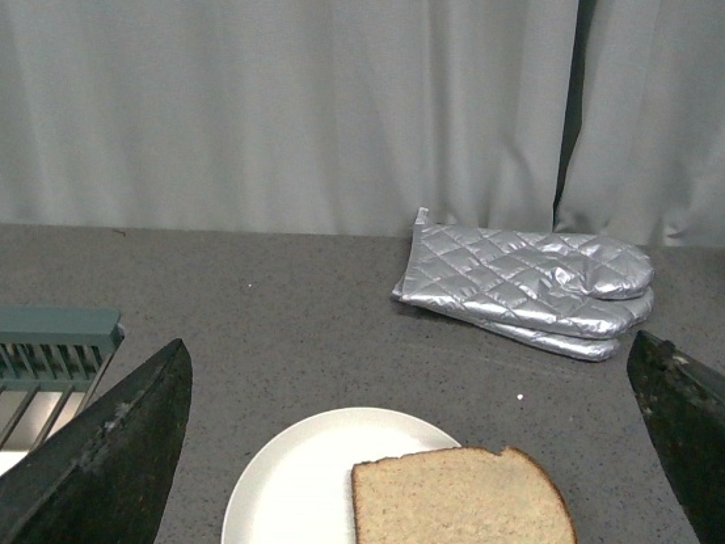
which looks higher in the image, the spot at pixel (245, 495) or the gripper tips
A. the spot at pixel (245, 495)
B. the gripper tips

B

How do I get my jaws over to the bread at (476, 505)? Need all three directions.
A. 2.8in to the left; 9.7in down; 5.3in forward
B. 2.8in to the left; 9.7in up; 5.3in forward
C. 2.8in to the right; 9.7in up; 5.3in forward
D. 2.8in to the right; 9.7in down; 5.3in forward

D

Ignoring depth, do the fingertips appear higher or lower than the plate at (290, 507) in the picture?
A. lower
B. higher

B

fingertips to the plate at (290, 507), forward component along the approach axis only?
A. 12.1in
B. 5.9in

B

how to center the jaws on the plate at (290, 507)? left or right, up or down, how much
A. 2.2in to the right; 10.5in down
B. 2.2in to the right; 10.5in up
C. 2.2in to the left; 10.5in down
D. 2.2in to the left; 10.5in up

C

